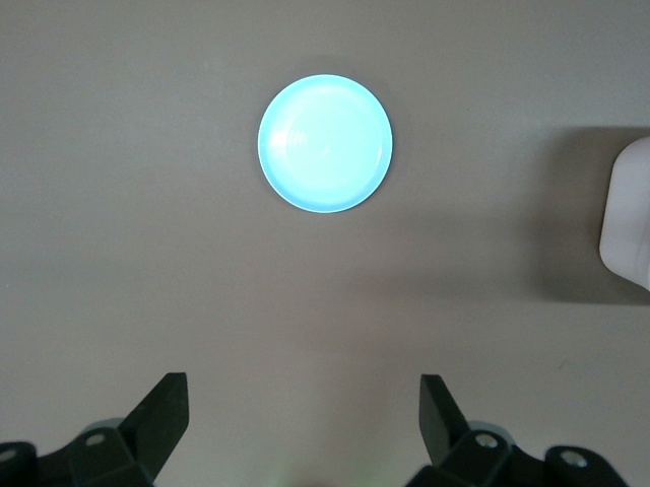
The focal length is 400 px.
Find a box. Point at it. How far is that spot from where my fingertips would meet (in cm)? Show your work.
Where the fingertips would meet: at (303, 396), depth ≈ 16.4 cm
Box: at (630, 213), depth ≈ 50.0 cm
Ahead = object depth - fingertip depth = 50.0 - 16.4 = 33.6 cm
Right of the fingertips ≈ 39.7 cm
Down from the fingertips ≈ -10.6 cm
Distance = √(ahead² + right² + down²) = √(33.6² + 39.7² + (-10.6)²) = 53.1 cm
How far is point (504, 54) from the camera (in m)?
0.530
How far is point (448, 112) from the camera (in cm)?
54.6
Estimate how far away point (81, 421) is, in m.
0.658
